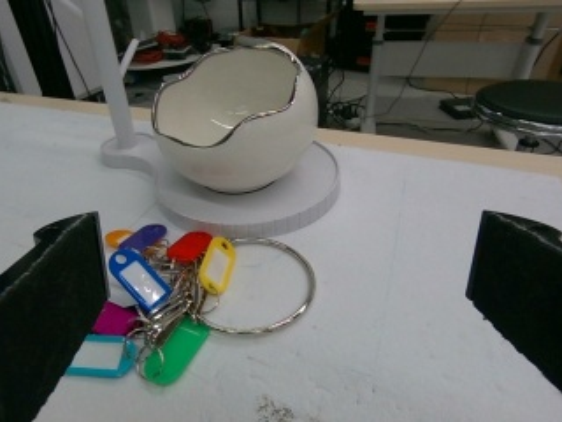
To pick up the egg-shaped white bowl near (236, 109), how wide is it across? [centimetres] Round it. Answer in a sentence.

A grasp on the egg-shaped white bowl near (236, 109) requires a jaw opening of about 12cm.

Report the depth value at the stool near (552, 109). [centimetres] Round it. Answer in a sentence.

From the lens, the stool near (552, 109) is about 89cm away.

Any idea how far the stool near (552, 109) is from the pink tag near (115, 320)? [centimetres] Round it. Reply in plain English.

Straight-line distance, the stool near (552, 109) to the pink tag near (115, 320): 108cm.

